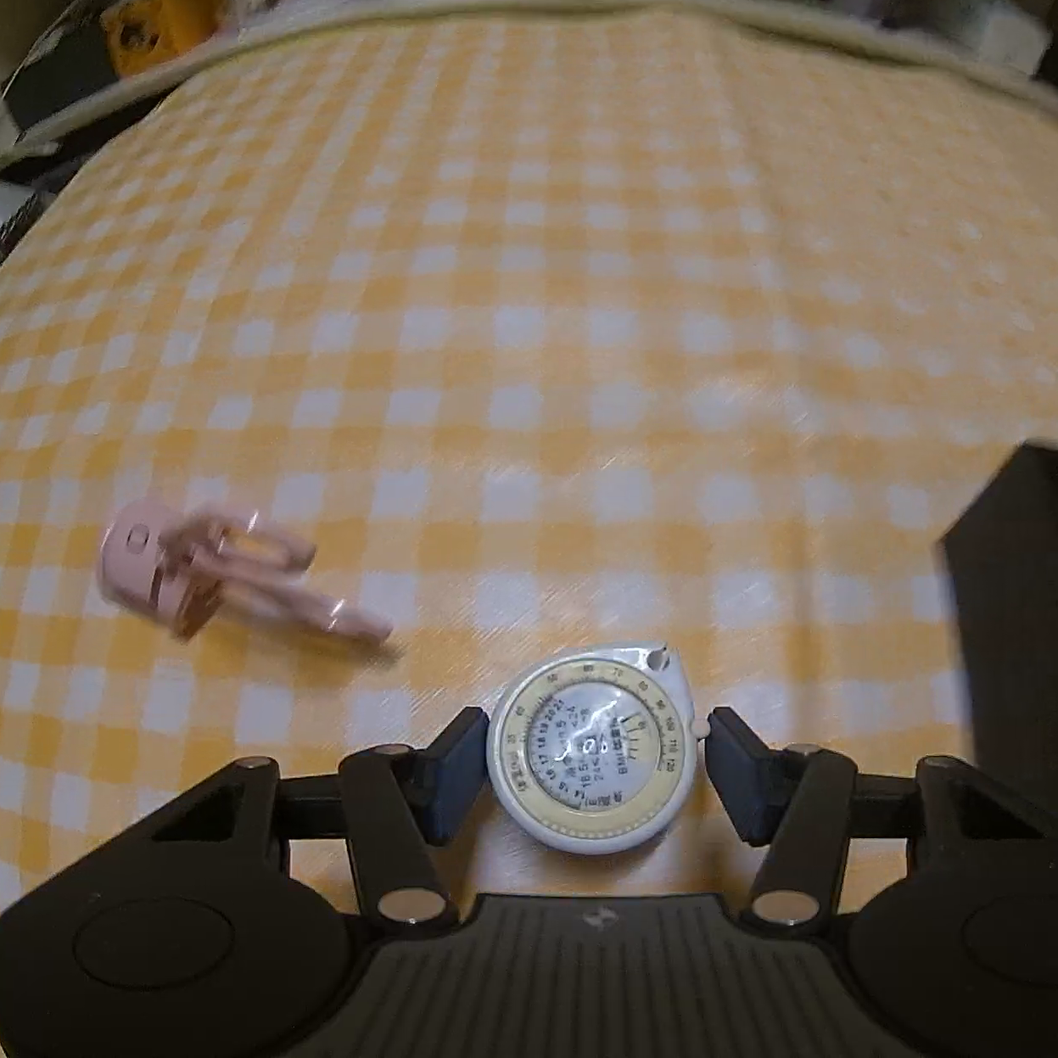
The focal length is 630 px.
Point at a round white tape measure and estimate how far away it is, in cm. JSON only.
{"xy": [590, 748], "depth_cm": 16.7}
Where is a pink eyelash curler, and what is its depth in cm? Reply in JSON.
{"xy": [209, 569], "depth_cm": 20.2}
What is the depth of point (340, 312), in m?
0.26
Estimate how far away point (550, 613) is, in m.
0.22
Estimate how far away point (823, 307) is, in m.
0.29
